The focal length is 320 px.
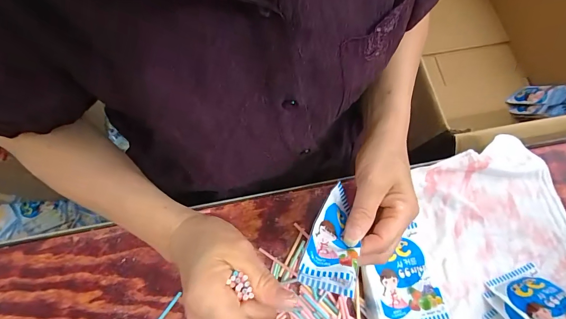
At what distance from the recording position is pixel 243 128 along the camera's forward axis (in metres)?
0.290

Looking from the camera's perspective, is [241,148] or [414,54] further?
[414,54]

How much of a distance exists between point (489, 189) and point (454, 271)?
0.379 ft

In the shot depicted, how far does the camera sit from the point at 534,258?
0.374m

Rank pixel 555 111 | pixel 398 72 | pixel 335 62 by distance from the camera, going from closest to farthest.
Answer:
pixel 335 62, pixel 398 72, pixel 555 111

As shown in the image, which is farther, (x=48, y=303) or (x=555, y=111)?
(x=555, y=111)

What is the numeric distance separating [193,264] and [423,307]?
0.255 m

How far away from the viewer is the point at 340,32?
9.62 inches

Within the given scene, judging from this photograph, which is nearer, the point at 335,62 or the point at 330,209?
the point at 335,62

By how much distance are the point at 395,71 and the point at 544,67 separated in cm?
61.3

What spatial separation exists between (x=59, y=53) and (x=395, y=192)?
0.290 metres

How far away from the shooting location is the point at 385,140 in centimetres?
30.2

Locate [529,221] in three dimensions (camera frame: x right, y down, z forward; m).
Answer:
(0.304, 0.077, 0.387)

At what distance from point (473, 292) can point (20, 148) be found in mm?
500

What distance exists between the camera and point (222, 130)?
28.7 centimetres

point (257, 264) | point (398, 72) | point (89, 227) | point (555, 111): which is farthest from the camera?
point (555, 111)

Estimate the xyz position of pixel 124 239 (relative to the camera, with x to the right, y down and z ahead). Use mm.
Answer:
(-188, 95, 382)

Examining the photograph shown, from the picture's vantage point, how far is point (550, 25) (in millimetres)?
701

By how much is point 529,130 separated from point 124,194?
0.547 meters

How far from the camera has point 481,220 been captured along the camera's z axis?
38.6 centimetres

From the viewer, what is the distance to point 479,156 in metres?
0.394

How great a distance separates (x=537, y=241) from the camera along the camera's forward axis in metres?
0.380

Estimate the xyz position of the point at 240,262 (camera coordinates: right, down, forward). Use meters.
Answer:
(-0.031, 0.075, 0.232)
